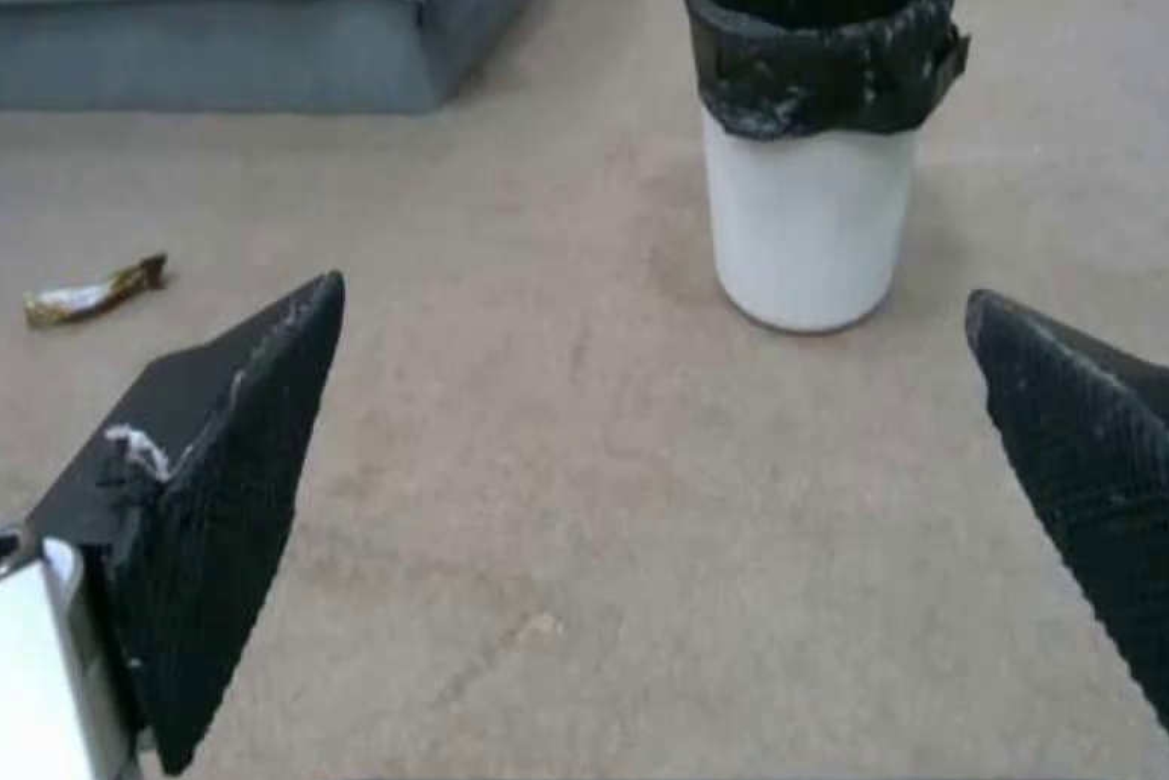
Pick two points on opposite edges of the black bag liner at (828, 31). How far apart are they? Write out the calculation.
True size: about 22.4 cm
Opposite edges: (693, 38), (955, 25)
Apparent size = sqrt((955 - 693)^2 + (38 - 25)^2) = 262 px
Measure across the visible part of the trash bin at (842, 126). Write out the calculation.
True size: about 20.6 cm
Opposite edges: (705, 142), (929, 116)
Apparent size = sqrt((929 - 705)^2 + (142 - 116)^2) = 226 px
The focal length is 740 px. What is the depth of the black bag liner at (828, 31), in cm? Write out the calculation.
Distance = focal length * true size / apparent size = 740 * 22.4 / 262 = 63.3 cm
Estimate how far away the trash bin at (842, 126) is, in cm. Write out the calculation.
Distance = focal length * true size / apparent size = 740 * 20.6 / 226 = 67.5 cm
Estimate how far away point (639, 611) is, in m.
0.59
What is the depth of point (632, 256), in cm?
90.3
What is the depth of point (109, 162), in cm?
129.5
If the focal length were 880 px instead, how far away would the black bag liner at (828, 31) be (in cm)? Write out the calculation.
Distance = focal length * true size / apparent size = 880 * 22.4 / 262 = 75.2 cm
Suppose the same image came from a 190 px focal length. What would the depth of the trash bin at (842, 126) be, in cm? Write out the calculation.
Distance = focal length * true size / apparent size = 190 * 20.6 / 226 = 17.3 cm
